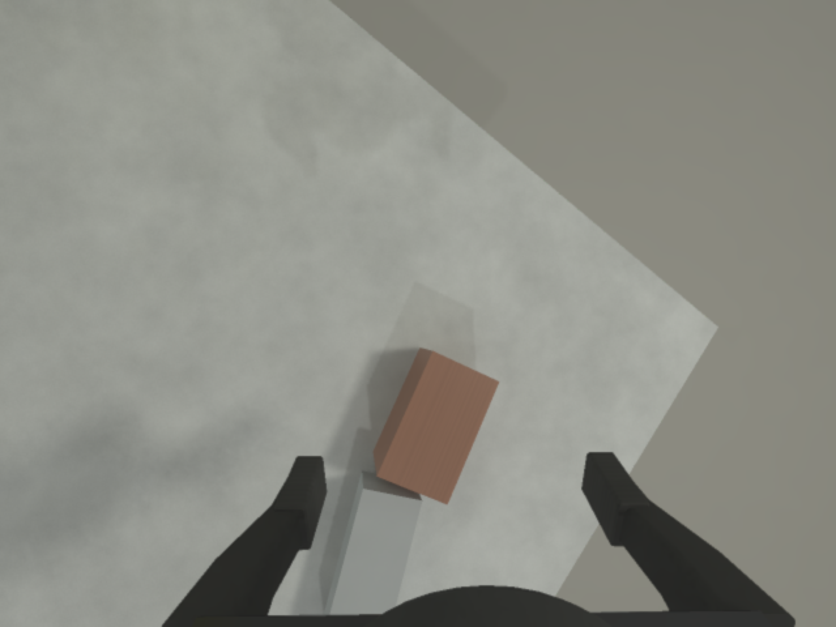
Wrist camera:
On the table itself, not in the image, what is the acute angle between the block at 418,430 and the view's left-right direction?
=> About 65°
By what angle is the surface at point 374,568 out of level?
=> About 0°
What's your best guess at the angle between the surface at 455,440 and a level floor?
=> About 0°
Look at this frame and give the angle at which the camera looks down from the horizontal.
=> About 80°
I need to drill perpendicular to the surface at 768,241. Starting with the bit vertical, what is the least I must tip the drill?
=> About 0°
